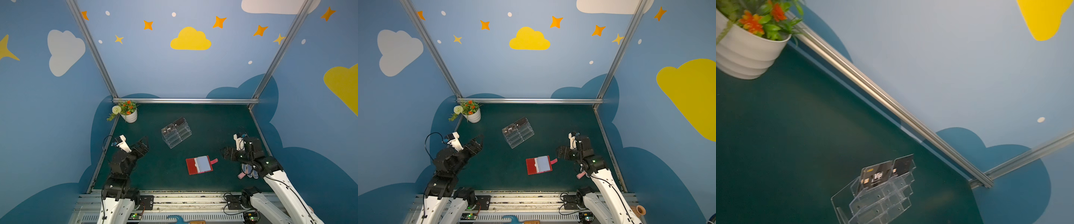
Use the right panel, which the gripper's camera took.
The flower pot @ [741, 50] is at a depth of 29cm.
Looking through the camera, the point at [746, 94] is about 33cm away.
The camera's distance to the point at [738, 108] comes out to 31cm.
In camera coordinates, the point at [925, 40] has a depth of 53cm.
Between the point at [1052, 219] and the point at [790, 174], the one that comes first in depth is the point at [790, 174].
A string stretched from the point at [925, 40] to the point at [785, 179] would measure 47cm.
